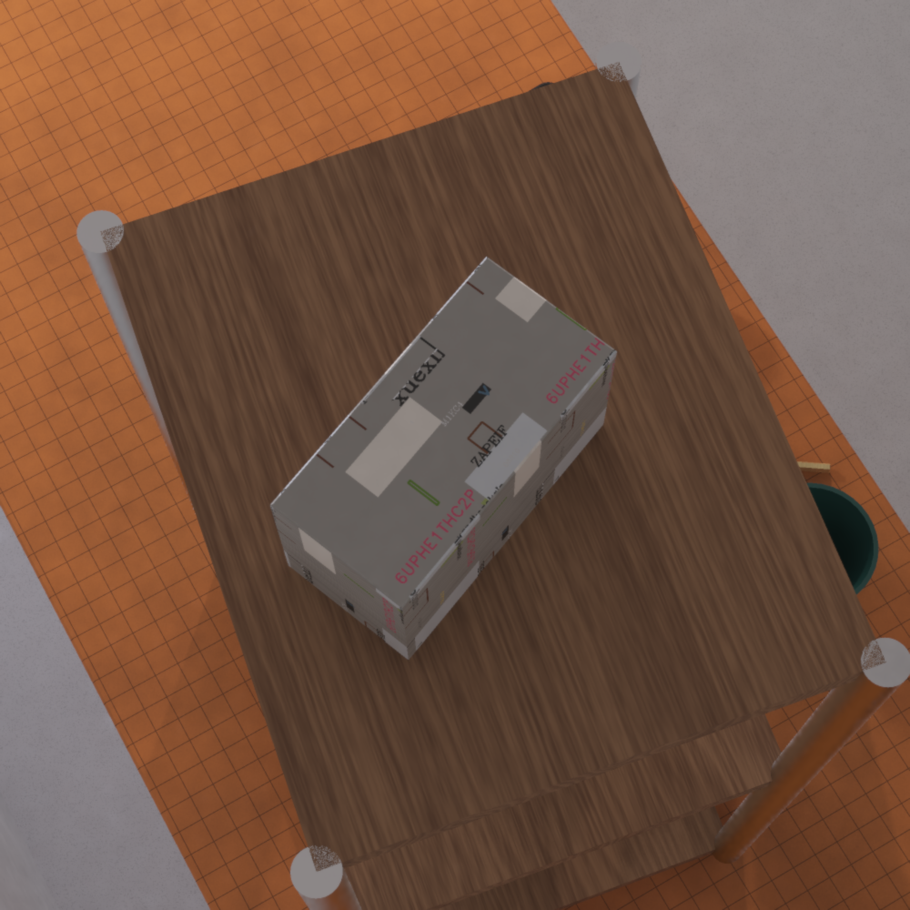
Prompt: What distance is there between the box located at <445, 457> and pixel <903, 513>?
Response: approximately 139.8 cm

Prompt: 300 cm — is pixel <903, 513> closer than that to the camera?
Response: yes

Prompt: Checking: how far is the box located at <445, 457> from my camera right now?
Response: approximately 72.4 cm

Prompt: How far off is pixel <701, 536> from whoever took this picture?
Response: approximately 79.8 cm

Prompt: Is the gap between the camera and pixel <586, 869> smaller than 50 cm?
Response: no

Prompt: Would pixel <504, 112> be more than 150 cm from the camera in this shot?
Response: no

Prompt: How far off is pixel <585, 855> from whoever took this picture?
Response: approximately 124.4 cm

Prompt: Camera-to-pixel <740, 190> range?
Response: approximately 216.3 cm

